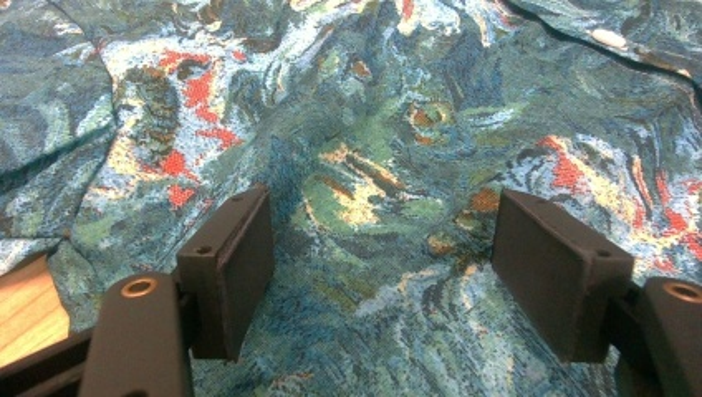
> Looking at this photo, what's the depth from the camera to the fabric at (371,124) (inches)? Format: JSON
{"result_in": 5.1}
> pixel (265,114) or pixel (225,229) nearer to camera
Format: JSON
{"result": "pixel (225,229)"}
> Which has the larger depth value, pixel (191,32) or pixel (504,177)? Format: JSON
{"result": "pixel (191,32)"}
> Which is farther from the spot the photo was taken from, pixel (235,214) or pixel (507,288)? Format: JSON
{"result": "pixel (507,288)"}
